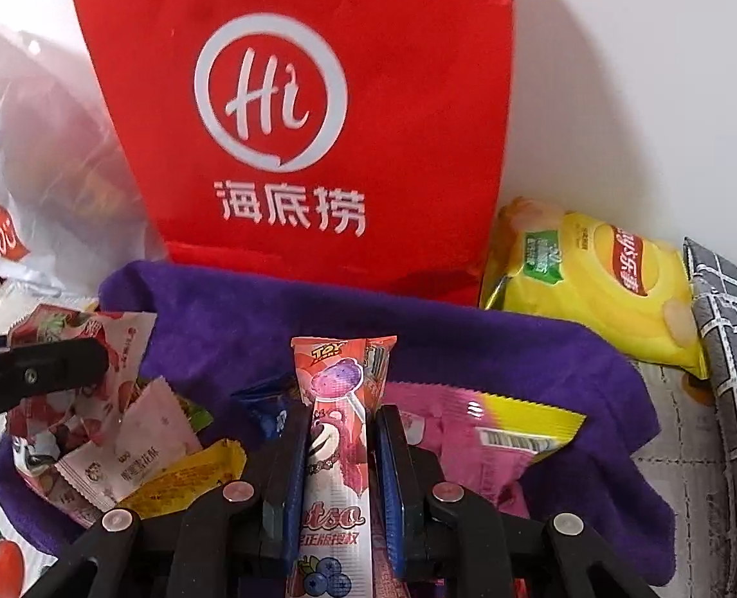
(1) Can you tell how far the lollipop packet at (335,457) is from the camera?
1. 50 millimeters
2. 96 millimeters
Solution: 2
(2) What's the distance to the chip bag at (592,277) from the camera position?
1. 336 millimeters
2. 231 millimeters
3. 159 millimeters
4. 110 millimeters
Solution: 2
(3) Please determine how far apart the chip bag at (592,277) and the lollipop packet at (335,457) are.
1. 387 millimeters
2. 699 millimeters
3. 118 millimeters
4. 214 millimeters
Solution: 4
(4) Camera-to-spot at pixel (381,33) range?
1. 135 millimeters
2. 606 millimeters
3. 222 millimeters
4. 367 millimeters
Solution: 1
